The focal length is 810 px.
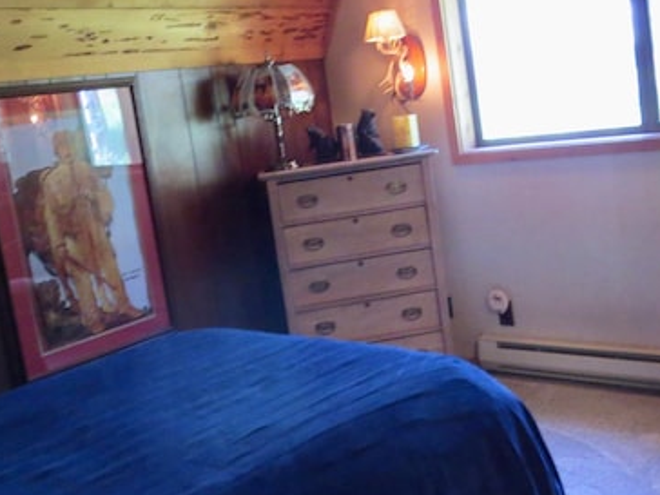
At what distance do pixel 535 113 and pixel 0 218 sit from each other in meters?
2.19

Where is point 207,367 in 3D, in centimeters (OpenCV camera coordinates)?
(-31, 31, 217)

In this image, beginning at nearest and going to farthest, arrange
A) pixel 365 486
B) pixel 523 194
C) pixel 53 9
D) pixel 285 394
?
pixel 365 486
pixel 285 394
pixel 53 9
pixel 523 194

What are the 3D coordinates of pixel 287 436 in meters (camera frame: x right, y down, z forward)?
(-0.08, 0.37, 1.62)

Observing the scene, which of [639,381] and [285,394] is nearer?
[285,394]

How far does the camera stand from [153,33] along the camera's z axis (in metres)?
3.24

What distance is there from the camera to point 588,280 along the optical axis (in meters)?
3.38

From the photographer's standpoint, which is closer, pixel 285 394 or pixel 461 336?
pixel 285 394

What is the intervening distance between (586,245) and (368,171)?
0.97m

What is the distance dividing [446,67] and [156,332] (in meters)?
1.69

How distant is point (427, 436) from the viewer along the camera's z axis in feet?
5.38

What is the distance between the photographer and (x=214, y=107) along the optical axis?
357 cm

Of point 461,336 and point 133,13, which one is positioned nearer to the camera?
point 133,13

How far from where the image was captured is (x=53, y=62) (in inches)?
118

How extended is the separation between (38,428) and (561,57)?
251 centimetres

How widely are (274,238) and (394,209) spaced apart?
1.72 ft

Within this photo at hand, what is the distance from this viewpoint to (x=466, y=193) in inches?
146

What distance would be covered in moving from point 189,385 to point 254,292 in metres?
1.71

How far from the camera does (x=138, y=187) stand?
3265 millimetres

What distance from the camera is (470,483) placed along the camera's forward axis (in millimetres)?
1658

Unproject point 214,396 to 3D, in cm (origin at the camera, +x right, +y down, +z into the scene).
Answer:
(-26, 34, 194)

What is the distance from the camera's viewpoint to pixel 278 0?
363 cm

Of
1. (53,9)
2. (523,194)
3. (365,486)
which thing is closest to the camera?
(365,486)
